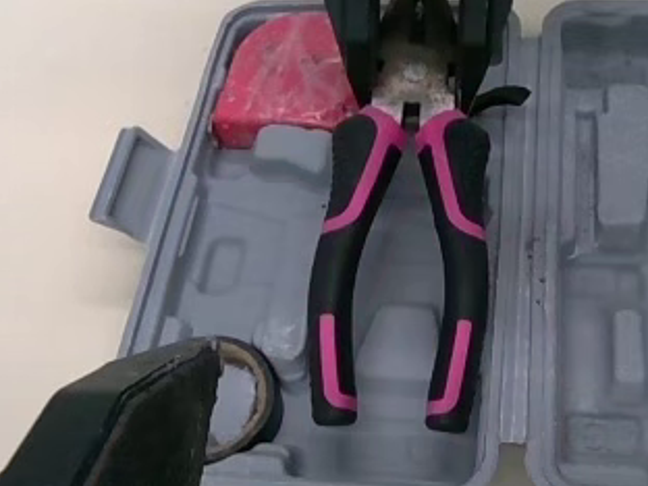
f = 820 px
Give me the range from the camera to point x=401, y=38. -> It's 10.6 in away.
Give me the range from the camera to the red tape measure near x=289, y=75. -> It's 12.4 in away.
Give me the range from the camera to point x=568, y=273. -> It's 10.1 in away.
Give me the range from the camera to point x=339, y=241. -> It's 9.4 in away.
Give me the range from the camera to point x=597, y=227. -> It's 10.2 in away.
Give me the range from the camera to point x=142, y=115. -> It's 13.7 in away.
